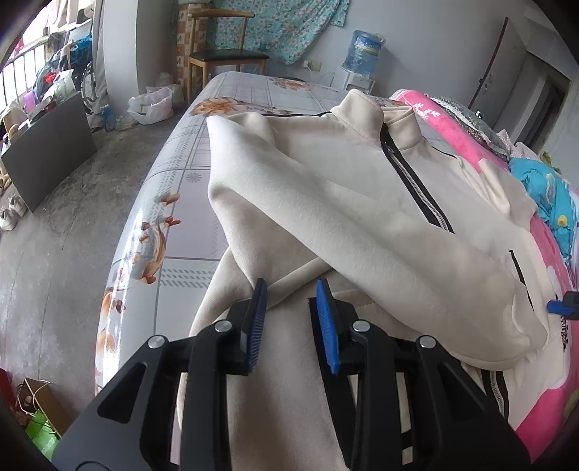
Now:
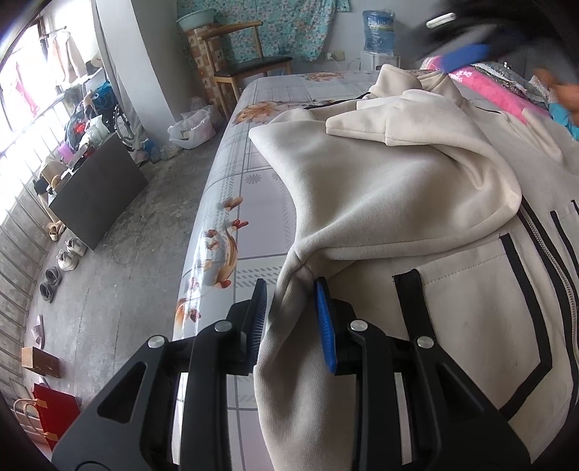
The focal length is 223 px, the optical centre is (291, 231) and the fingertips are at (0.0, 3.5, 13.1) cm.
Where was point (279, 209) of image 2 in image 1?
[211, 214]
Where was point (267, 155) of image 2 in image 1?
[212, 157]
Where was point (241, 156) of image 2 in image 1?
[188, 151]
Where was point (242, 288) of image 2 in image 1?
[165, 286]
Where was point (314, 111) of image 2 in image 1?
[270, 119]
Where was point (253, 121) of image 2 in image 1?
[209, 116]
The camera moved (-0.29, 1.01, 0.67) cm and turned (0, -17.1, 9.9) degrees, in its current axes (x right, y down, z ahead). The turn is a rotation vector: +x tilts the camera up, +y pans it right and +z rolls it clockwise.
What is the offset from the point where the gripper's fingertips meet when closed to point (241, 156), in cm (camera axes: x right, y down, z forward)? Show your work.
Match in image 1: (188, 151)
Lens distortion: too large to triangulate
Depth ≈ 23.4 cm
Right of the camera ≈ -5.5 cm
Down from the camera ≈ -8.3 cm
From the fingertips = (right, down, depth) - fingertips = (-5.5, -8.3, 23.4) - (0.0, 3.5, 13.1) = (-5.5, -11.8, 10.3) cm
Would closing now pinch that exact spot? no
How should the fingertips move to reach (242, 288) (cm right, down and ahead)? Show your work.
Match in image 1: (165, 286)
Lens distortion: too large to triangulate
Depth ≈ 13.7 cm
Right of the camera = (x - centre x) × depth / focal length = (242 - 291) × 13.7 / 223 = -3.0 cm
Down from the camera = (y - centre y) × depth / focal length = (288 - 231) × 13.7 / 223 = 3.5 cm
From the fingertips = (right, down, depth) - fingertips = (-3.0, 3.5, 13.7) - (0.0, 3.5, 13.1) = (-3.0, 0.0, 0.6) cm
Would closing now pinch that exact spot? maybe
